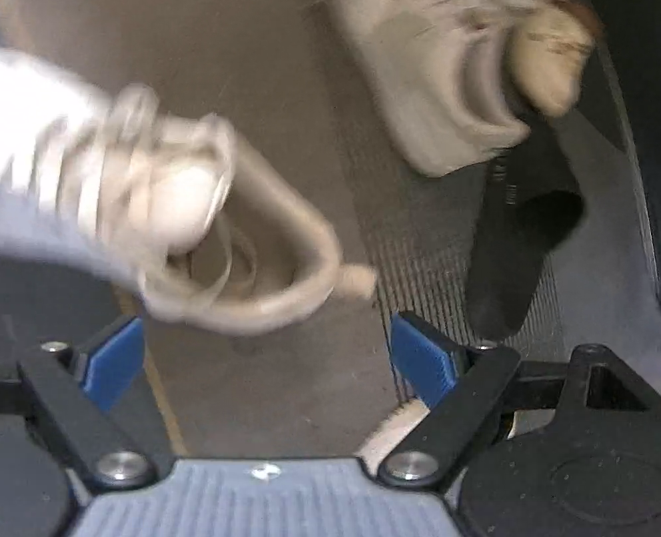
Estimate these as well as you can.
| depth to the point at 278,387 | 14.8 inches |
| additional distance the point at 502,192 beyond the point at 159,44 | 7.3 inches |
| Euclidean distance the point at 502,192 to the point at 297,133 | 9.6 inches |
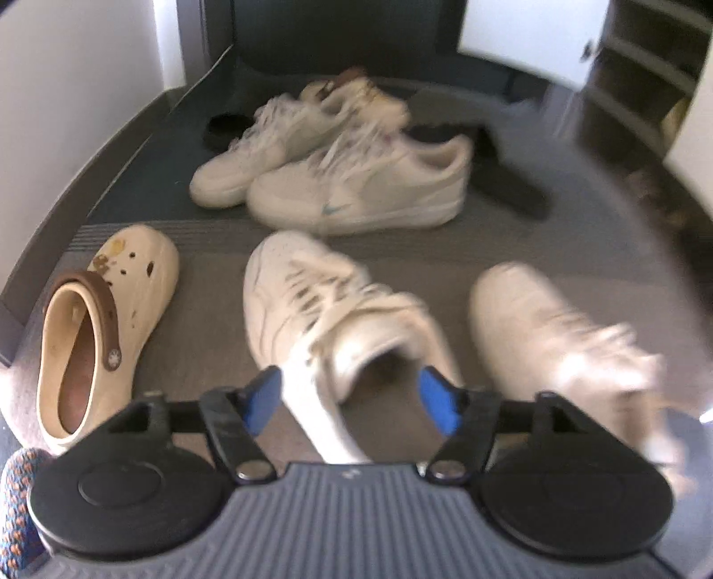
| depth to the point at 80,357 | 8.5 inches |
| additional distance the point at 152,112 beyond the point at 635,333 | 8.6 inches |
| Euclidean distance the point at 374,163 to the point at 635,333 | 16.5 inches |
